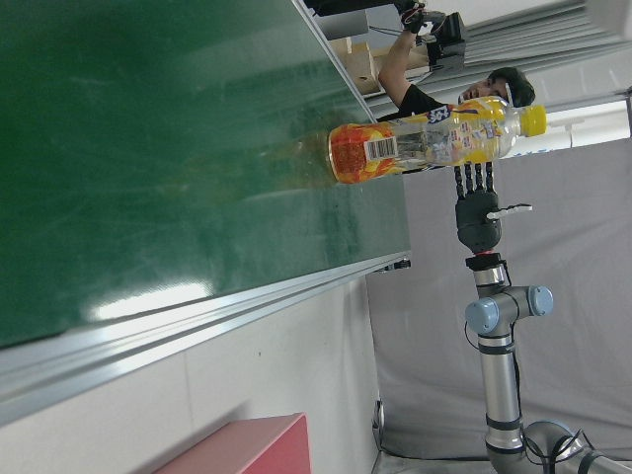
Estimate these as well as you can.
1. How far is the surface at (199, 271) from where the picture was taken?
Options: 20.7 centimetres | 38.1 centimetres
20.7 centimetres
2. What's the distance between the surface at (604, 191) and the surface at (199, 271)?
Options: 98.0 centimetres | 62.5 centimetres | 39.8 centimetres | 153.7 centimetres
153.7 centimetres
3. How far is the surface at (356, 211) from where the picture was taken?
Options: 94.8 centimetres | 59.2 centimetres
59.2 centimetres
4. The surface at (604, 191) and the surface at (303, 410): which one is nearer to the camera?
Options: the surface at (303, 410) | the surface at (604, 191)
the surface at (303, 410)
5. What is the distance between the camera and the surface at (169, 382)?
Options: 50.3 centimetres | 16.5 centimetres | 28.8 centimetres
50.3 centimetres
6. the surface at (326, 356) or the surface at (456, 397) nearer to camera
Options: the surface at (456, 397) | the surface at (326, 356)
the surface at (326, 356)
